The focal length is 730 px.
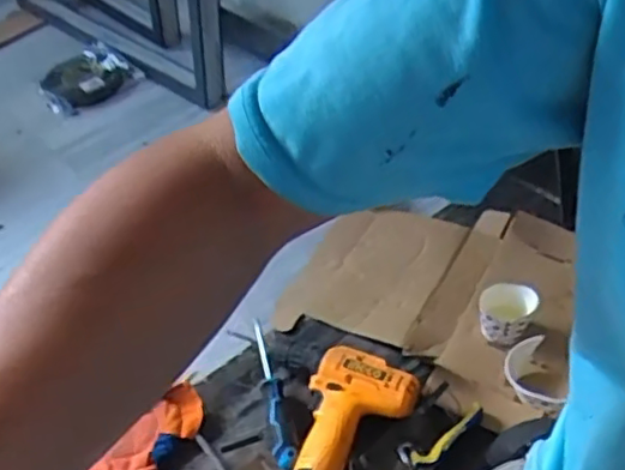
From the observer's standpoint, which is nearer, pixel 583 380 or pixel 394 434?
pixel 583 380

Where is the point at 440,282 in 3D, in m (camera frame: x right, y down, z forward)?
(0.169, 0.062, 0.962)

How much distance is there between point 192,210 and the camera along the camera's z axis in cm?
29.5

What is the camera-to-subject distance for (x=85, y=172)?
124.6 cm

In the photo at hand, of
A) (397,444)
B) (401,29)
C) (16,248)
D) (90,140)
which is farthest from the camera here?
(90,140)

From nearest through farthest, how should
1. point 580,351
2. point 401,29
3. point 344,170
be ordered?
point 401,29
point 344,170
point 580,351

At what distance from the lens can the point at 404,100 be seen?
0.849ft

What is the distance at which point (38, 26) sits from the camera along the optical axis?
5.158 feet

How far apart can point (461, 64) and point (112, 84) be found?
48.91 inches

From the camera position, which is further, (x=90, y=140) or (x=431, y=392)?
(x=90, y=140)

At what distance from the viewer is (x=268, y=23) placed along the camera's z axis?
155.0cm

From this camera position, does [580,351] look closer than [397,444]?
Yes

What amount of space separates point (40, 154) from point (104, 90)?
0.613 ft

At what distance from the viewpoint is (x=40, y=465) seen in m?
0.272

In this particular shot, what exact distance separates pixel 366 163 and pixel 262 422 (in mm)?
632

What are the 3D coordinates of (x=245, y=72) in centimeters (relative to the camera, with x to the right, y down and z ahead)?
(-13.2, -32.0, 143.7)

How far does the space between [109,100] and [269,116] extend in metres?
1.137

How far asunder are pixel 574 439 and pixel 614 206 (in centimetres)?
17.7

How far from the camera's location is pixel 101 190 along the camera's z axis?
0.300 meters

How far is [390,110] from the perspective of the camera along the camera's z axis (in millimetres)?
263

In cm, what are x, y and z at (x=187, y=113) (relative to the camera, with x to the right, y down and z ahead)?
(-22.7, -22.2, 132.6)

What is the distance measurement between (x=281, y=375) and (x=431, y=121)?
66.9 cm

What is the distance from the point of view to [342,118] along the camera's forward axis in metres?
0.272
